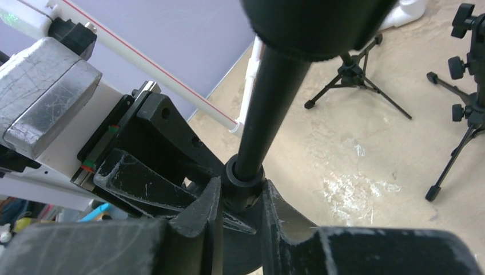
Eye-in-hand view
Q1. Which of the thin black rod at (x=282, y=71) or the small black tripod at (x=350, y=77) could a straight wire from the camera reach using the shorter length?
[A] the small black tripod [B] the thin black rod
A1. [B]

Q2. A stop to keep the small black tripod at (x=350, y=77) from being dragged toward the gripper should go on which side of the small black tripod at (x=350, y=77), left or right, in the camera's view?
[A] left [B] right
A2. [A]

